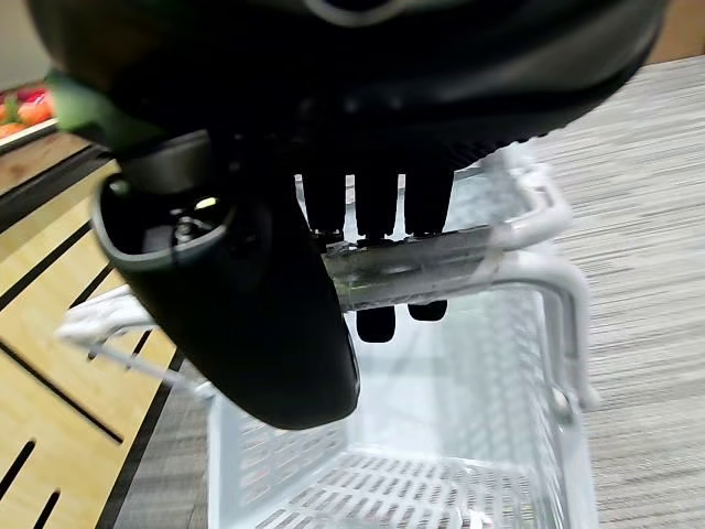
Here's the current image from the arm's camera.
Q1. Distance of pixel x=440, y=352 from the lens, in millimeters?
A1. 394 millimeters.

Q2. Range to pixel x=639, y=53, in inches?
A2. 1.9 inches.

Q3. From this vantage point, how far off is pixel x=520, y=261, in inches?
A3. 3.4 inches.

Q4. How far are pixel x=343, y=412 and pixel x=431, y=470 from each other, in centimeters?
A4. 29.2 centimeters.

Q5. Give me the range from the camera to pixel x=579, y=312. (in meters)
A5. 0.106 meters.

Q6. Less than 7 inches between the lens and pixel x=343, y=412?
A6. Yes.

